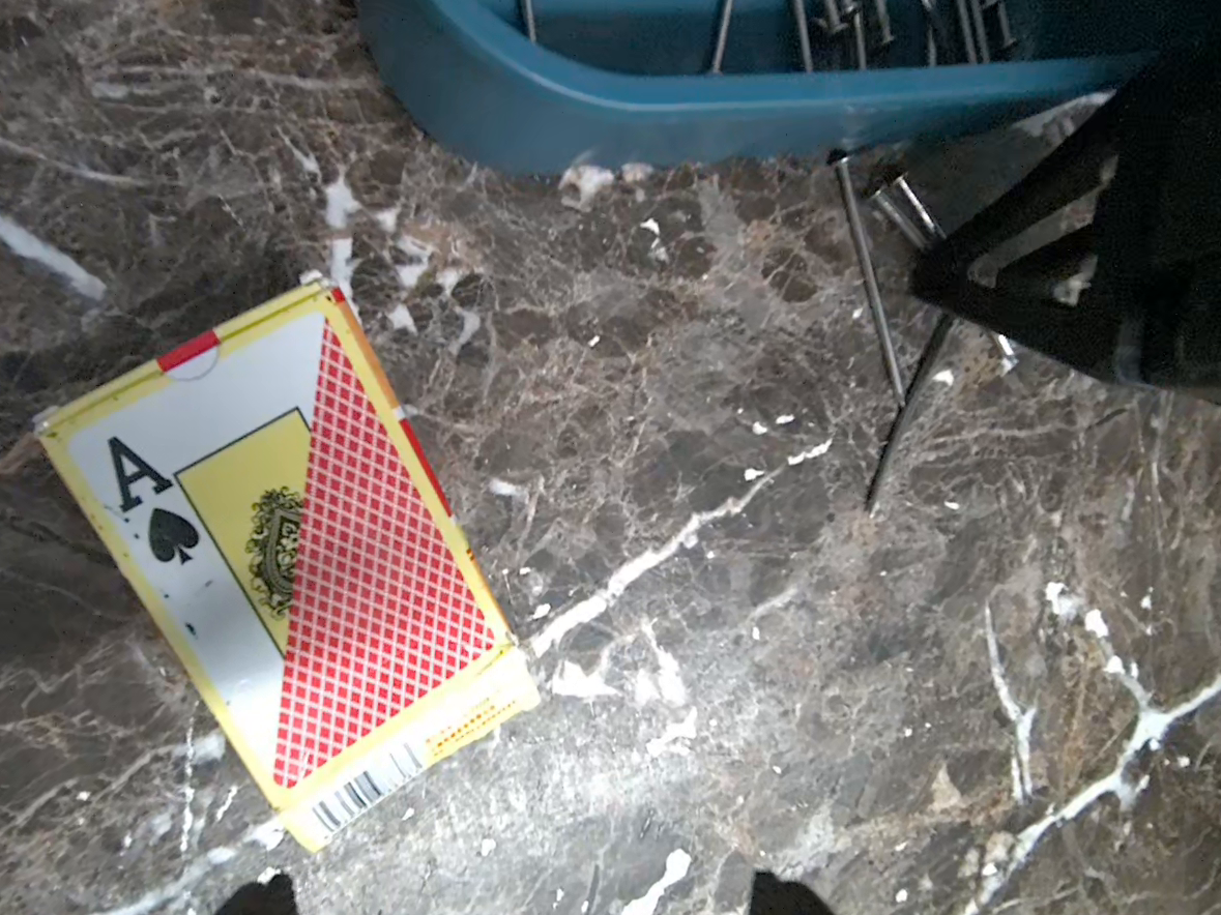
Input: What's the actual width across the playing-card box, in mm? Roughly is fine.
Output: 64mm.
Input: Depth of the playing-card box from the viewer, in mm? Roughly is fine.
Output: 150mm.
Input: Please, the length of the playing-card box, in mm? Roughly is fine.
Output: 103mm.
